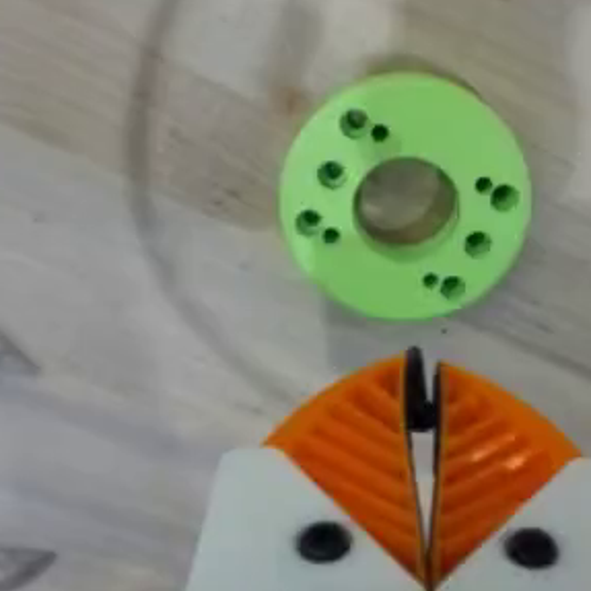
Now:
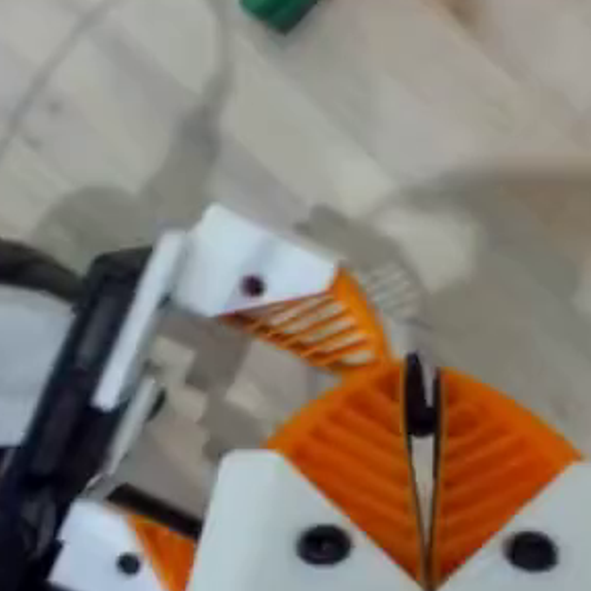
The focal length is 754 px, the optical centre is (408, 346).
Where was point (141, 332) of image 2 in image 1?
out of view
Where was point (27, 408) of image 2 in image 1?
out of view
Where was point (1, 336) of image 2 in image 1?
out of view
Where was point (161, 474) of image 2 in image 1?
out of view
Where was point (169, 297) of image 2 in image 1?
out of view
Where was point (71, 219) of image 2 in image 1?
out of view
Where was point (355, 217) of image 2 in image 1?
out of view
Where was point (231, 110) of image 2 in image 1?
out of view
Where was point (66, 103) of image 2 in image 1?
out of view
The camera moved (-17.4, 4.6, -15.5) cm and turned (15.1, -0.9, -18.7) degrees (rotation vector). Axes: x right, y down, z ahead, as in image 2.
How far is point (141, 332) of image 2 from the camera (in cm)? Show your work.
In image 1: out of view, so can't triangulate
Estimated depth ≈ 26.8 cm
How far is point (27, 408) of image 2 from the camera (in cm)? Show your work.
In image 1: out of view, so can't triangulate
Estimated depth ≈ 27.0 cm
